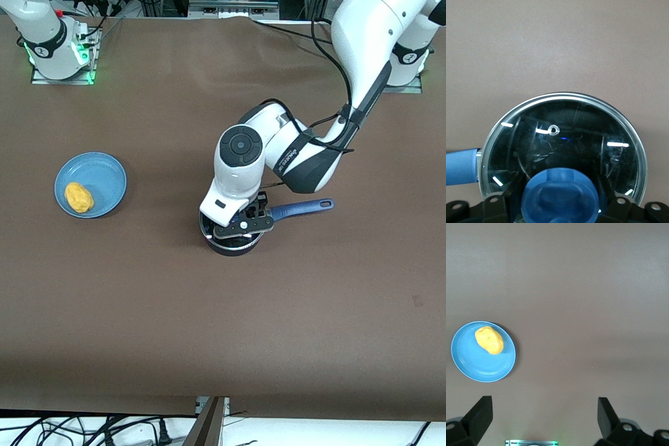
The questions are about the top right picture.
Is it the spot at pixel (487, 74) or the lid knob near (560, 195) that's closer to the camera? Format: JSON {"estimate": "lid knob near (560, 195)"}
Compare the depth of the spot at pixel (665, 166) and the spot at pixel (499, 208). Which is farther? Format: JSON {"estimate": "spot at pixel (665, 166)"}
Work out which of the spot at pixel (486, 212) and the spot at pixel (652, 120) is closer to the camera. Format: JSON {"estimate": "spot at pixel (486, 212)"}
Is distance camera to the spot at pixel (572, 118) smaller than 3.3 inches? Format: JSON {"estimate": false}
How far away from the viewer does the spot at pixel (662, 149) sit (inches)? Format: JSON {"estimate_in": 10.2}
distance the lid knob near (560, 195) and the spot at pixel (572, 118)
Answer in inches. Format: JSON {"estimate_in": 2.8}
